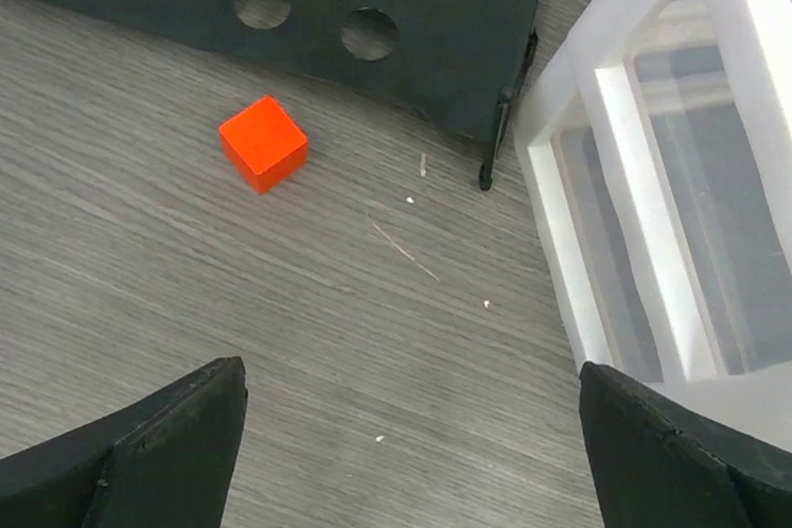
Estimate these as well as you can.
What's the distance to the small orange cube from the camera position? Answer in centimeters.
23.8

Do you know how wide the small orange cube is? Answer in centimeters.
2.8

